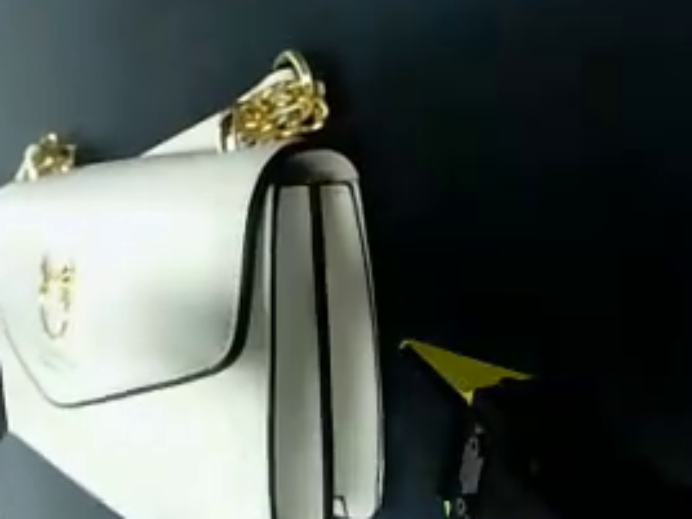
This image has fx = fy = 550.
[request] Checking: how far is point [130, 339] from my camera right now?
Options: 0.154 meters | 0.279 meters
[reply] 0.154 meters
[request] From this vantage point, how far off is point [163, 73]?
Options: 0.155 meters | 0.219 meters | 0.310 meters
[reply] 0.219 meters
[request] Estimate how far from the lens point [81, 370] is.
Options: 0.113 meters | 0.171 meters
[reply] 0.171 meters
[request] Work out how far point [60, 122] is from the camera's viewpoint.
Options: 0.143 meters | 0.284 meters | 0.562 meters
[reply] 0.284 meters
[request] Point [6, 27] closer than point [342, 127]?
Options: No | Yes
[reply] No
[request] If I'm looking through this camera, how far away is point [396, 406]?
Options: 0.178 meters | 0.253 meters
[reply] 0.178 meters
